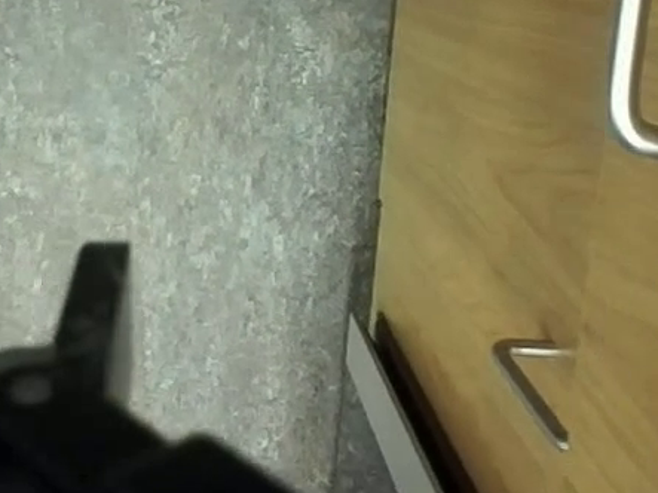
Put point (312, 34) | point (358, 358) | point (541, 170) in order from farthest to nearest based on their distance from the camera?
1. point (312, 34)
2. point (358, 358)
3. point (541, 170)

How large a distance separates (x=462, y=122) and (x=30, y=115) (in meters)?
0.477

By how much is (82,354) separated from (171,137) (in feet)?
3.027

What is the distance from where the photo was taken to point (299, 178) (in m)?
1.064

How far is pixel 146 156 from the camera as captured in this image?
103.3 cm

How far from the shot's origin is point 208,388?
1.118 meters

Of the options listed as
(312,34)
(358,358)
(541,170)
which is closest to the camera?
(541,170)

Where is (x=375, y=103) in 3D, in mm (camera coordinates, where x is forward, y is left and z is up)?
(1052, -43, 139)

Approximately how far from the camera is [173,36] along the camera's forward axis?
39.48 inches

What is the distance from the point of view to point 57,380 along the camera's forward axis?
117 millimetres

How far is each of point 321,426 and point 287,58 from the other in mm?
385

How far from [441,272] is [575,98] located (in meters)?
0.247

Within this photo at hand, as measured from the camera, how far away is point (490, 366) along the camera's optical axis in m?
0.625

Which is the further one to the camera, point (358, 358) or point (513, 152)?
point (358, 358)

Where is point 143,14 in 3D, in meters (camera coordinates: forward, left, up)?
(0.993, 0.174, 0.218)

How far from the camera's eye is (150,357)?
1097 mm

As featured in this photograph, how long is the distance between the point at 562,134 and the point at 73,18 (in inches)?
23.39

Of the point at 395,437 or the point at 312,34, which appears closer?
the point at 395,437

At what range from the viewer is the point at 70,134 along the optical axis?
1.015 meters

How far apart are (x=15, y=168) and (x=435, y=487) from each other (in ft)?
1.810

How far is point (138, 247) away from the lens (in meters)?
1.060

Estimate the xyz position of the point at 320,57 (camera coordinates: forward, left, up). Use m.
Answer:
(1.030, 0.009, 0.181)
